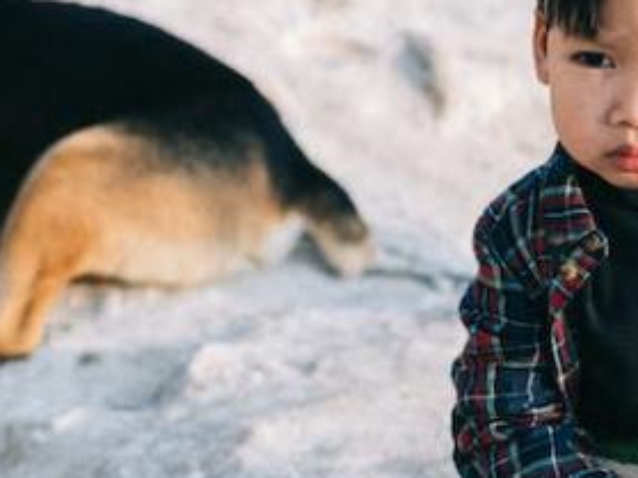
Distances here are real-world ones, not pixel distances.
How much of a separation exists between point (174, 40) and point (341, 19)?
974 millimetres

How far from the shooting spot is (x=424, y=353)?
4.31 meters

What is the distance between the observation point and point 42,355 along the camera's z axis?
4785 mm

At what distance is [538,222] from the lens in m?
2.57

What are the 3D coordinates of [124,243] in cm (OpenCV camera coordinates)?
(-53, 1, 500)

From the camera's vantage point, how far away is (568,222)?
2.52 metres

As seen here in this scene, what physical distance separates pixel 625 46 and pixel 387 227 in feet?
9.82

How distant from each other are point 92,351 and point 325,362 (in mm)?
748

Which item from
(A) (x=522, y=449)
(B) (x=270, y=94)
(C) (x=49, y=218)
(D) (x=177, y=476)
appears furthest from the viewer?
(B) (x=270, y=94)

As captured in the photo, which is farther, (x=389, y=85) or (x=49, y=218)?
(x=389, y=85)

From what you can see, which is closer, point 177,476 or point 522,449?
point 522,449

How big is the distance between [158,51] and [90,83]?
223 millimetres

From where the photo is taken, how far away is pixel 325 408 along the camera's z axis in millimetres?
4004

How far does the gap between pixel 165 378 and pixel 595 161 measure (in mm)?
2185

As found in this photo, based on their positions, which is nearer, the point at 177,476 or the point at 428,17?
the point at 177,476

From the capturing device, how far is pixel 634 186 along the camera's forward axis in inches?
99.1

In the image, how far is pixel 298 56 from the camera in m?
6.01

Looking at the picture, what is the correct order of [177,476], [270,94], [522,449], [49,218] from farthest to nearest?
[270,94] → [49,218] → [177,476] → [522,449]

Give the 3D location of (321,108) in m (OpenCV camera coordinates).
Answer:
(0.01, -0.42, 5.88)

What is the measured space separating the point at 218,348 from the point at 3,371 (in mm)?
620

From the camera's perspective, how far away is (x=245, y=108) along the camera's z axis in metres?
5.24

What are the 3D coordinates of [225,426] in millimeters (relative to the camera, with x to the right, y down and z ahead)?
(-202, 404, 4000)

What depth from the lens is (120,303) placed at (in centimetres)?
505
